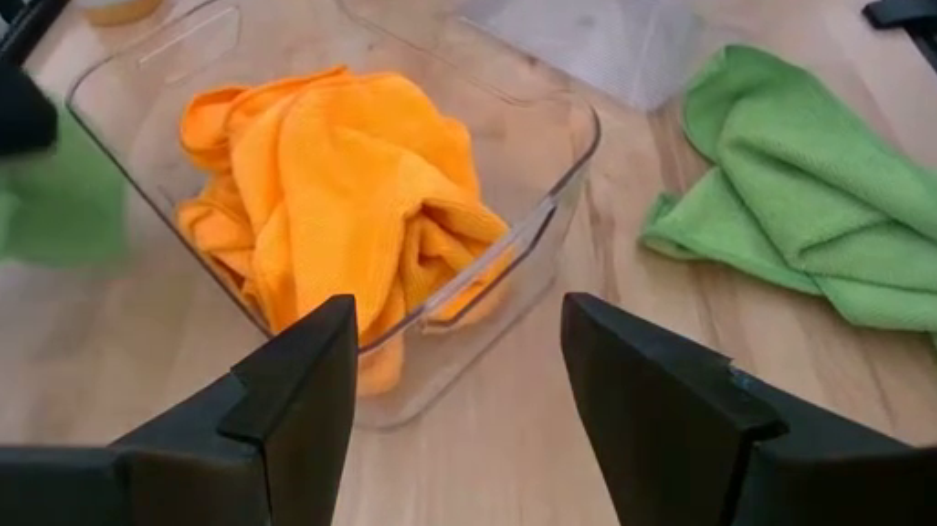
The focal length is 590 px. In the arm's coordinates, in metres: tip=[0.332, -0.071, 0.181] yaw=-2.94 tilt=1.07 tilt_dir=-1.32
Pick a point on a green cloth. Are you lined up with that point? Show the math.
Green cloth: pixel (813, 210)
Where the gripper would land if it went straight down: below the picture
Gap right in the picture: about 0.183 m
Gap up in the picture: about 0.142 m
Picture right, in the arm's axes = (cos(yaw), sin(yaw)) = (cos(-2.94), sin(-2.94)) = (-0.980, -0.200)
Picture up, in the arm's axes = (-sin(yaw), cos(yaw)) = (0.200, -0.980)
Move = gap right * picture right + gap up * picture up = 0.183 * (-0.980, -0.200) + 0.142 * (0.200, -0.980) = (-0.151, -0.176) m
New position = tip + move = (0.332, -0.071) + (-0.151, -0.176) = (0.181, -0.247) m
Length of the move = sqrt((-0.151)^2 + (-0.176)^2) = 0.232 m
Lined up (within 0.02 m)? 0.232 >= 0.02, so no
